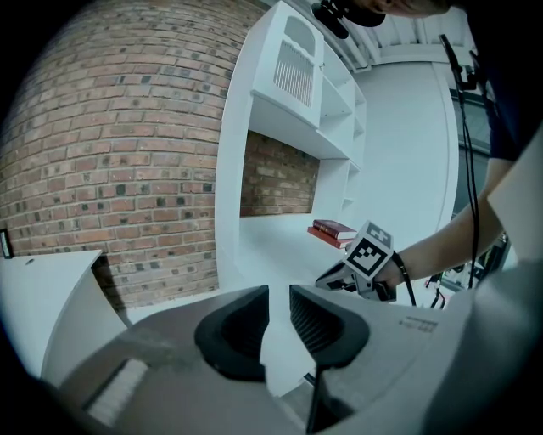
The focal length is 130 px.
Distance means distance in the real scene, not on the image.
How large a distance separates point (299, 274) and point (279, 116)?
1.776 ft

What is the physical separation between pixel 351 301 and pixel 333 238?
0.607 m

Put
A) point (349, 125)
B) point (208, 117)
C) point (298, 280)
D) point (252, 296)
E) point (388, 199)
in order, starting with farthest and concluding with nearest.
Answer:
point (388, 199)
point (349, 125)
point (208, 117)
point (298, 280)
point (252, 296)

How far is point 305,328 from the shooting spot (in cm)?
7.9

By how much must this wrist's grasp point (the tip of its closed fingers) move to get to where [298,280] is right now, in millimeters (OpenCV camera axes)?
(61, 122, 240)

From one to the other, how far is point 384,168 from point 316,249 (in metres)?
0.831

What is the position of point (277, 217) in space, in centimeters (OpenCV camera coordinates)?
(2.1, -2.1, 76.6)

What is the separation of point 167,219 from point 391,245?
0.726m

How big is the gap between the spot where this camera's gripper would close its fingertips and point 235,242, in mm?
291

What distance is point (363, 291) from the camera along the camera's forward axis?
19.6 centimetres

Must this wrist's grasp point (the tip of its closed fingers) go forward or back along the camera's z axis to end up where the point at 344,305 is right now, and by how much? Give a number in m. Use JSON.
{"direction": "back", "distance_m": 0.046}

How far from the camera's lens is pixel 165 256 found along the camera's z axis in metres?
0.485

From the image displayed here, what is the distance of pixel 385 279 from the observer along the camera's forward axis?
17.1 centimetres

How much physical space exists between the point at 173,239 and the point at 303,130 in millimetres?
745

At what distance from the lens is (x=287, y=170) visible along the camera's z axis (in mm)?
800

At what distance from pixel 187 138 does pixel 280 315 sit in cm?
68.9

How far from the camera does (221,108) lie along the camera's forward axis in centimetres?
45.6

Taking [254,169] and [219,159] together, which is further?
[254,169]

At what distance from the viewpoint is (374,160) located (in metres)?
0.781

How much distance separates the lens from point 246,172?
0.638m

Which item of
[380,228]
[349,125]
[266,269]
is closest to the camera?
[380,228]

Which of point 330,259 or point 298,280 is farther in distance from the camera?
point 330,259

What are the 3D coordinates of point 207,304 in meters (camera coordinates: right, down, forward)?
(-0.042, 0.053, 0.067)

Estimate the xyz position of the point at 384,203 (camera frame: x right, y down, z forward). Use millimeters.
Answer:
(816, -127, 772)

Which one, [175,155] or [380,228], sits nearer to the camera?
[380,228]

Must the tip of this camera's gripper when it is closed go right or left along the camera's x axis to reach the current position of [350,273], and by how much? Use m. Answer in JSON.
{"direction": "right", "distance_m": 0.142}

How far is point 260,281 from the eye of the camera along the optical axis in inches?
12.95
